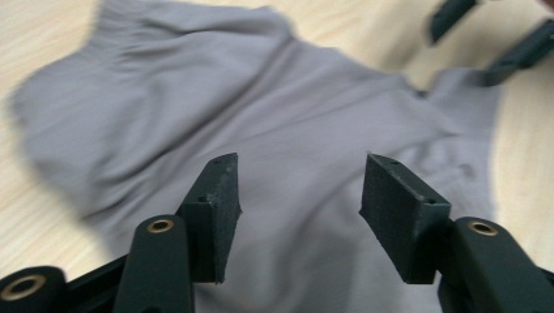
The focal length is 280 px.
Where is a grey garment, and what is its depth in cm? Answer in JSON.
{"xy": [275, 111], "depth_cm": 20.4}
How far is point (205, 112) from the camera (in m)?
0.19
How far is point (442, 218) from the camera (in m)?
0.07
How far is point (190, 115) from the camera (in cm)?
18.4
